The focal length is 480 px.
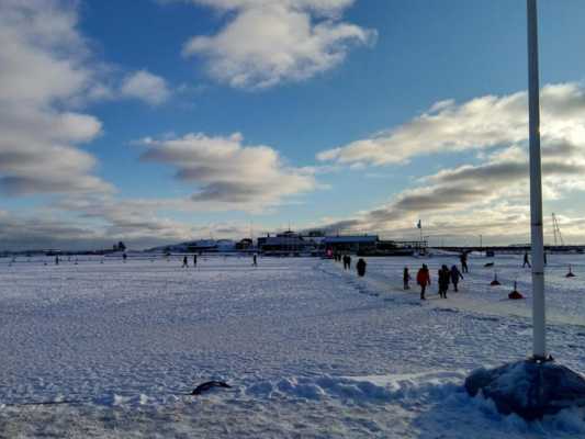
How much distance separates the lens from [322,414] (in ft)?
19.3

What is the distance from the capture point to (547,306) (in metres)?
17.3

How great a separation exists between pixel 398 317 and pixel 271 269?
35.2 m

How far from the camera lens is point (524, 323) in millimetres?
13531

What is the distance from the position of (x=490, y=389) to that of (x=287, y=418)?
8.28 feet

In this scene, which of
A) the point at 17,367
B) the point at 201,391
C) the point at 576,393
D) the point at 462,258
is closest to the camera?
the point at 576,393

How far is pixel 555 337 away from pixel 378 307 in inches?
280

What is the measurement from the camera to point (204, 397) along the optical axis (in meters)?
6.61

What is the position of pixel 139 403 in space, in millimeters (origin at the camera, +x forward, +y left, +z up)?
(6478, 2051, -2473)

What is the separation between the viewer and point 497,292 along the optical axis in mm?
23160

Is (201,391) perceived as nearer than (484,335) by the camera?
Yes

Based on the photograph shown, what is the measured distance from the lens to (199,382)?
25.7 ft

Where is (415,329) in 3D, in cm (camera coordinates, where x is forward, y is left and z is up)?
(1285, -328, -295)

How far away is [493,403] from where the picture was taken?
5789mm

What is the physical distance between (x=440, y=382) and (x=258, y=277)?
30.6 meters

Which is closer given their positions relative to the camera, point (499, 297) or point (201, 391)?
point (201, 391)

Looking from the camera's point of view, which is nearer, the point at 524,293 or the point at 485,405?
the point at 485,405

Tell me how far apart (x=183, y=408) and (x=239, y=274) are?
34135mm

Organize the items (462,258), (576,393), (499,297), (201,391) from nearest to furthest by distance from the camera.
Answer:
1. (576,393)
2. (201,391)
3. (499,297)
4. (462,258)

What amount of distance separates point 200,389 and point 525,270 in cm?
4116

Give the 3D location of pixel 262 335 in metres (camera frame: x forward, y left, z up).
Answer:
(12.28, 0.76, -2.96)

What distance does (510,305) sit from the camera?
17.7 meters

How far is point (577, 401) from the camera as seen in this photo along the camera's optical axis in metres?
5.47
